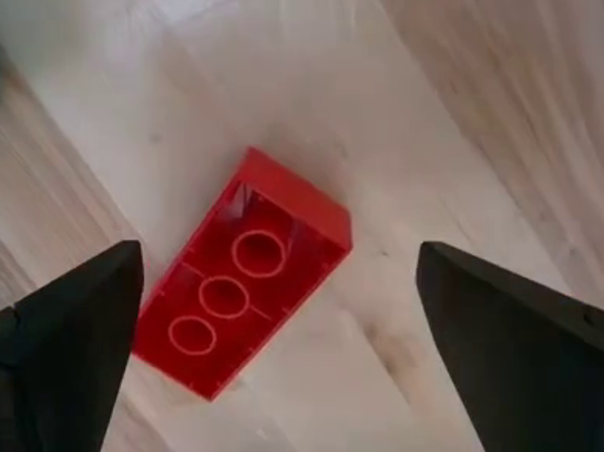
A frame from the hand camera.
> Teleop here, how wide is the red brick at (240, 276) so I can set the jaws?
Approx. 31 mm.
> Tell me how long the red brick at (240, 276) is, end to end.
Approx. 64 mm.
